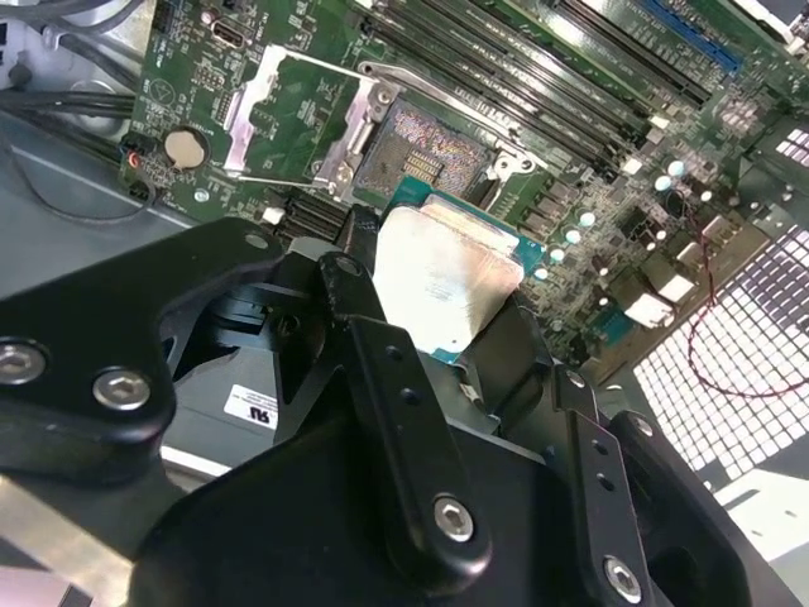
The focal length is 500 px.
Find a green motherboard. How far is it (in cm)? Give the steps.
Location: (602, 125)
Edges: (125, 181), (738, 181)
Apparent size = 738 - 125 = 613 px
Actual size: about 33.1 cm
Distance from the camera = focal length * actual size / apparent size = 500 * 33.1 / 613 = 27.0 cm
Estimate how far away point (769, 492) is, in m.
0.20
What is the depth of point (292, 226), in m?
0.28
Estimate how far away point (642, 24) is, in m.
0.22
